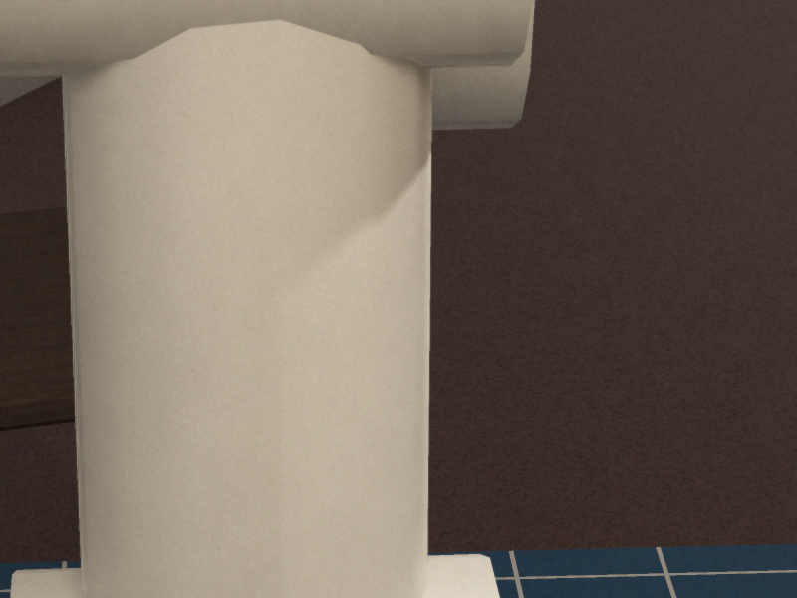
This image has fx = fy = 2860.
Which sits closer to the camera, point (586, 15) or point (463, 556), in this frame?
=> Point (463, 556)
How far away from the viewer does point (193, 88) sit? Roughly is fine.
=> 0.57 meters
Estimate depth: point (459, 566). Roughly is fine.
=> 0.66 meters
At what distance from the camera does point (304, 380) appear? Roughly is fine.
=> 0.59 meters
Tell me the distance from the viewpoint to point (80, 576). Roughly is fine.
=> 0.65 meters
